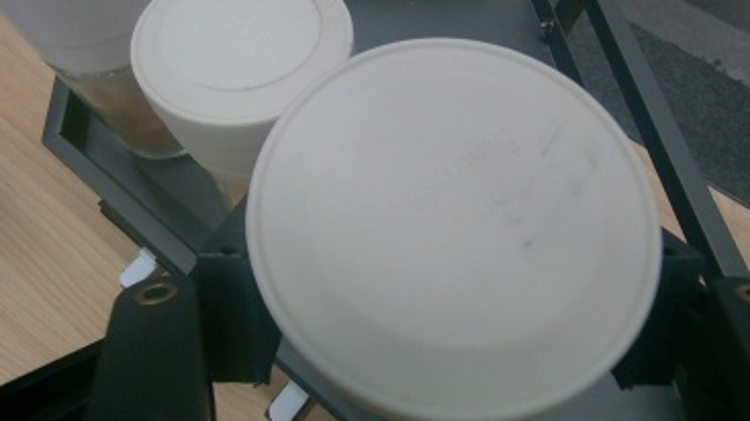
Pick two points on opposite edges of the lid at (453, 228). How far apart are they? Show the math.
Real size ≈ 6.4 cm
Opposite edges: (248, 228), (659, 228)
Size in the image = 659 − 248 = 411 px
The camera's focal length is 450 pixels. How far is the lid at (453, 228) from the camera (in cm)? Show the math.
Depth = focal length × real size ÷ size in the image = 450 × 6.4 ÷ 411 = 7.0 cm
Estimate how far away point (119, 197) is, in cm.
20.6
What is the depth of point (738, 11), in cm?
134.8
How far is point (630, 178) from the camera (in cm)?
7.3
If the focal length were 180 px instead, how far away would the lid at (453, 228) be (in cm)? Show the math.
Depth = focal length × real size ÷ size in the image = 180 × 6.4 ÷ 411 = 2.8 cm
